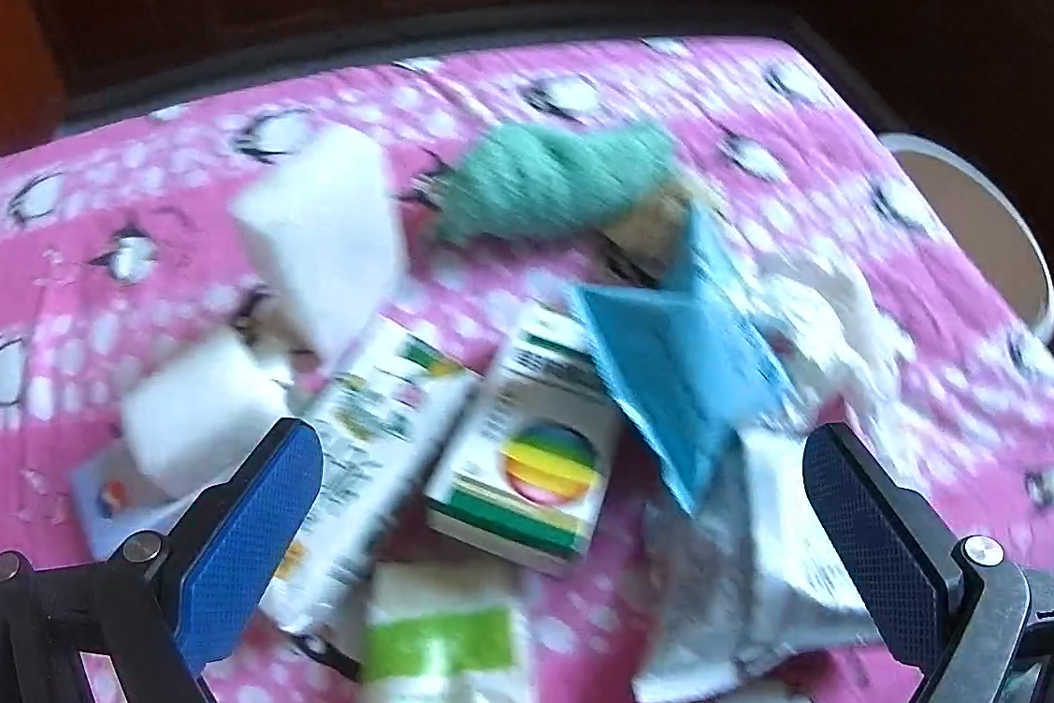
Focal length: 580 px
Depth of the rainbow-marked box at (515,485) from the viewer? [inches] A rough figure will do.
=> 7 in
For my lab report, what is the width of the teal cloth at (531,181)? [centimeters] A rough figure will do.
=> 5 cm
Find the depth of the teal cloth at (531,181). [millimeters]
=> 266 mm
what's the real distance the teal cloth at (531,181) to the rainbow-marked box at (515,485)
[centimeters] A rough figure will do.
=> 14 cm
